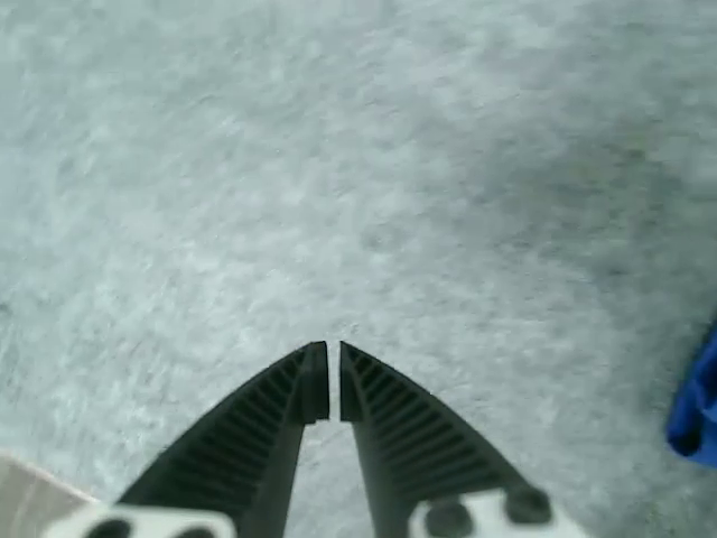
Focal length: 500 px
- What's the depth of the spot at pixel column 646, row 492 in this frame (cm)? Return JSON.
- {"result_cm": 24.7}
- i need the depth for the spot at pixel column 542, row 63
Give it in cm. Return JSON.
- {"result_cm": 21.8}
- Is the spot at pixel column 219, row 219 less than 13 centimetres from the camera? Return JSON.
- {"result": false}
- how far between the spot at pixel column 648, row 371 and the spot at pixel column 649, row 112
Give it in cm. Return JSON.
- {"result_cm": 11.7}
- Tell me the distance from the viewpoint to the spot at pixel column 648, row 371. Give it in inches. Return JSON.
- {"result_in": 9.3}
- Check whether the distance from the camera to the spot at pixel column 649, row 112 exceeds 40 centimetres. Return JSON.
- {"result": false}
